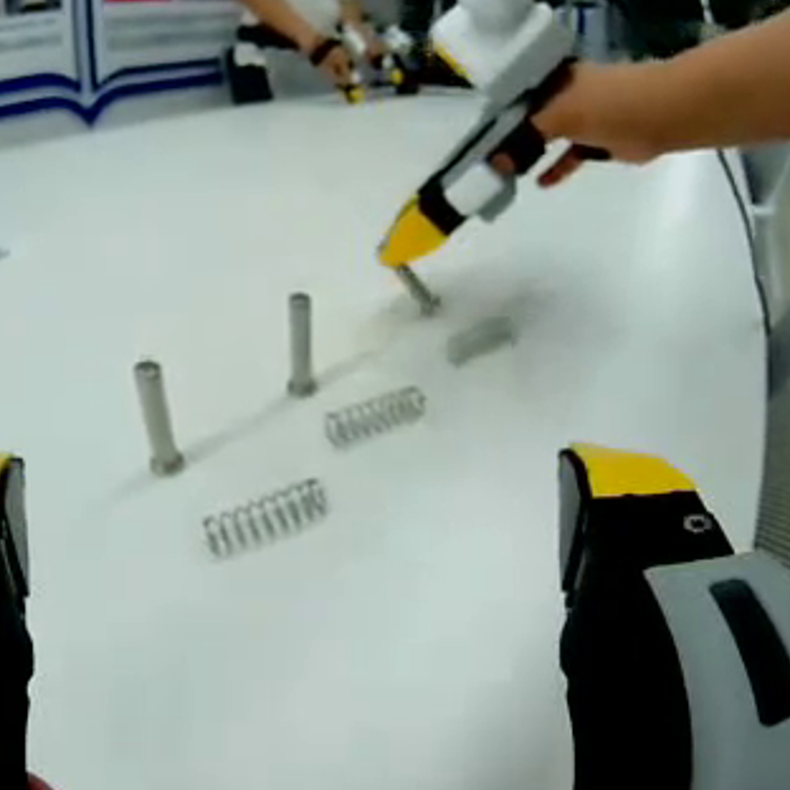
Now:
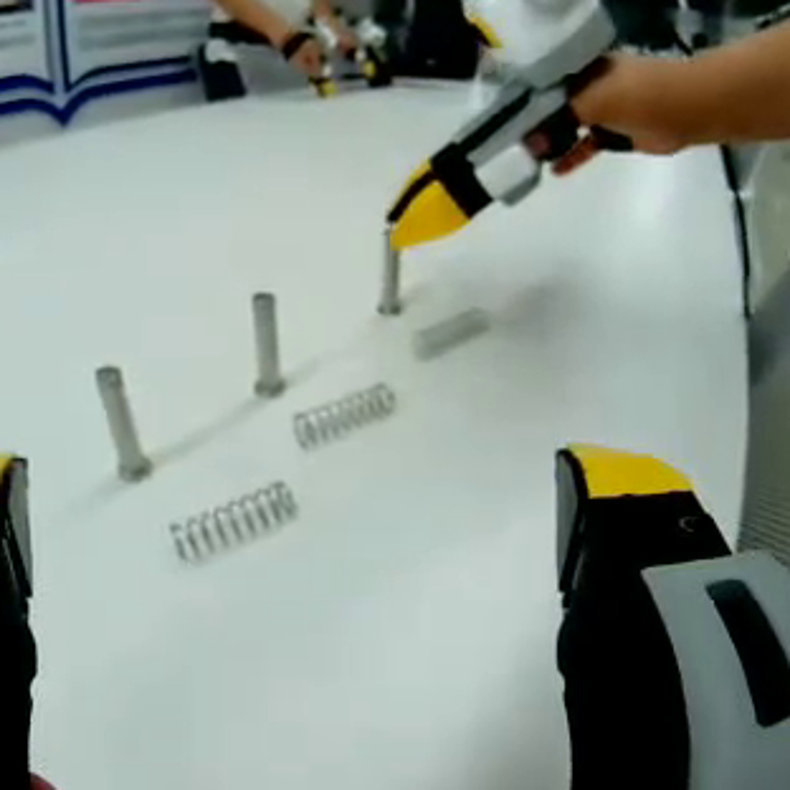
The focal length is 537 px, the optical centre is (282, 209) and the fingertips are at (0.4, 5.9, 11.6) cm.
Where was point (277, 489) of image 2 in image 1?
[309, 486]
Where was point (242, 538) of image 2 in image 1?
[273, 534]
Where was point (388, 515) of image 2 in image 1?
[417, 513]
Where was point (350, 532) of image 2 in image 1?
[377, 531]
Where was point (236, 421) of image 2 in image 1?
[269, 419]
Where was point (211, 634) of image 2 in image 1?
[240, 627]
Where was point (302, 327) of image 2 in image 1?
[336, 329]
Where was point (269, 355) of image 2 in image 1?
[303, 355]
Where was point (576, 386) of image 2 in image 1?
[599, 392]
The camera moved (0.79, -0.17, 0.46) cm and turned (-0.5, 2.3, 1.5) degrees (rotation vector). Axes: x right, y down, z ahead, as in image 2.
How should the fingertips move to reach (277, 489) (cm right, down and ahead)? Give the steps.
In image 1: (309, 486)
Lens distortion: too large to triangulate
Estimated depth ≈ 20.2 cm
Right of the camera ≈ -0.2 cm
Down from the camera ≈ 11.7 cm
From the fingertips = (right, down, depth) - fingertips = (-0.2, 11.7, 20.2) - (0.4, 5.9, 11.6) = (-0.6, 5.8, 8.6) cm
Between the fingers? no
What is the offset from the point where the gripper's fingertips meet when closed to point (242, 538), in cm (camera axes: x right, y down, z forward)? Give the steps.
In image 1: (273, 534)
Lens distortion: too large to triangulate
Estimated depth ≈ 18.4 cm
Right of the camera ≈ -1.6 cm
Down from the camera ≈ 13.1 cm
From the fingertips = (right, down, depth) - fingertips = (-1.6, 13.1, 18.4) - (0.4, 5.9, 11.6) = (-2.0, 7.2, 6.8) cm
Between the fingers? no
